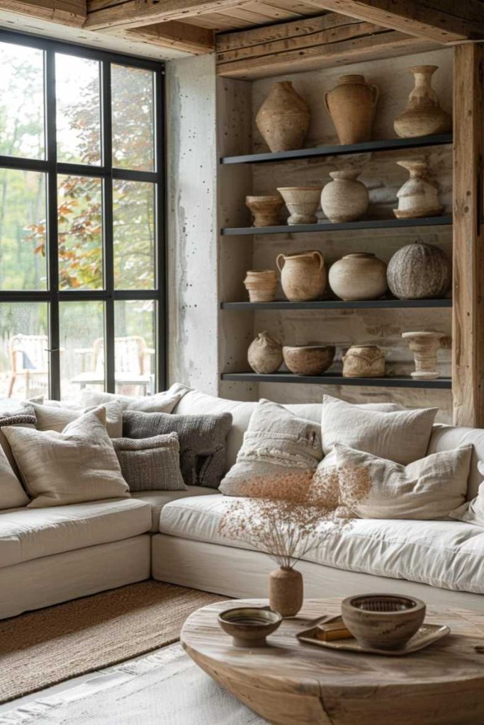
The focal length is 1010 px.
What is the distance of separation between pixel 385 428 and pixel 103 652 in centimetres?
164

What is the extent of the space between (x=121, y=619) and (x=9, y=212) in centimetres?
248

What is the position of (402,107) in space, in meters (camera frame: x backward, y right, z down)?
(-5.64, 0.90, -1.42)

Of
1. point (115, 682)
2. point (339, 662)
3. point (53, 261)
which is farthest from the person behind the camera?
point (53, 261)

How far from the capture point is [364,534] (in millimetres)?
4059

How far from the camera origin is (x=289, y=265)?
231 inches

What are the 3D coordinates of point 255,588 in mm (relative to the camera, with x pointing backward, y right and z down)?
(-4367, 58, 976)

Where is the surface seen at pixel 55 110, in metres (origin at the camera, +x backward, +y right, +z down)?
(-5.73, -1.06, -1.43)

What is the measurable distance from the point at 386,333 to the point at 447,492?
1.77 meters

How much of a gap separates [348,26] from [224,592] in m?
3.06

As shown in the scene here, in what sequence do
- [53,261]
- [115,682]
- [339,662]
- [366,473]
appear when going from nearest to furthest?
[339,662] < [115,682] < [366,473] < [53,261]

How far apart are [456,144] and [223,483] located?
2.04 metres

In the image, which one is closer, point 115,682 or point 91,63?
point 115,682

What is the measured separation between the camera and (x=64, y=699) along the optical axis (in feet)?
11.0

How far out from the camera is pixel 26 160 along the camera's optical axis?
5.62 meters

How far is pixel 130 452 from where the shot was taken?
5.05 metres

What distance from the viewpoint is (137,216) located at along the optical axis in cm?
626

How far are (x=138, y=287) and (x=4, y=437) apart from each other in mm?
1820

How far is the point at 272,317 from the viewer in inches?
250

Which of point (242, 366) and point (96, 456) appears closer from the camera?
point (96, 456)

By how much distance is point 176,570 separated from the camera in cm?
465

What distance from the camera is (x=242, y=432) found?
5.16 meters

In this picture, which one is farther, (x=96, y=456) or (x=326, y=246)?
(x=326, y=246)
